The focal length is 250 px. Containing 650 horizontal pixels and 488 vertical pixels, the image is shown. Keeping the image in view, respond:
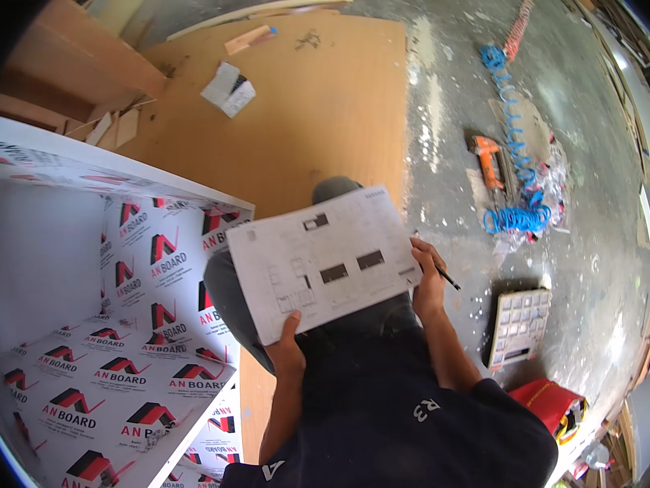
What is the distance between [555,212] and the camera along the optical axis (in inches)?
25.94

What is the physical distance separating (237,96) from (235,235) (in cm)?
50.4

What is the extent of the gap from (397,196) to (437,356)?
18.67 inches

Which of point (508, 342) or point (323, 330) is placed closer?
point (323, 330)

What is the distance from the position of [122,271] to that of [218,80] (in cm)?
73.1

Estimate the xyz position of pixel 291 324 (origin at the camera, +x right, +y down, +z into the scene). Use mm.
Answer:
(-56, 132, 398)

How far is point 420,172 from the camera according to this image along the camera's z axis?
2.496 ft

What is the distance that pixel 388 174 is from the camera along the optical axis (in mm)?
698

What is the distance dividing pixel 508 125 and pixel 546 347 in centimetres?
96.5

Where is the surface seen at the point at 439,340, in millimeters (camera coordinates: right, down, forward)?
(199, 166, 382)

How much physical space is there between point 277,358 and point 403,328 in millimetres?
232

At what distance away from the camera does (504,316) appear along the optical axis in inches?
27.02

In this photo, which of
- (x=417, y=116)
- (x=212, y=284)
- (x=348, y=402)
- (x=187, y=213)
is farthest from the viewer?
(x=417, y=116)

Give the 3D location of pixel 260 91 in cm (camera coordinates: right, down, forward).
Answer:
(-21.8, -51.2, 71.1)

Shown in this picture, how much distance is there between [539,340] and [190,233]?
132.2 centimetres

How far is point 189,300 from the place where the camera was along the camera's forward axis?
0.685 m

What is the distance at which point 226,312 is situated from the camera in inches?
20.16

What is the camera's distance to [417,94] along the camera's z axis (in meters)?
0.750

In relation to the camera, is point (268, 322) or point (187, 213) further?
point (187, 213)

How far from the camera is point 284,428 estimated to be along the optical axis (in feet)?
1.167

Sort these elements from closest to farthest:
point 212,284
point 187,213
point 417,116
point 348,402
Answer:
point 348,402
point 212,284
point 187,213
point 417,116

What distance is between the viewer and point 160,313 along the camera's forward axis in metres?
0.686

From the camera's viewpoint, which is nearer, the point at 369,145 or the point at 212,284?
the point at 212,284
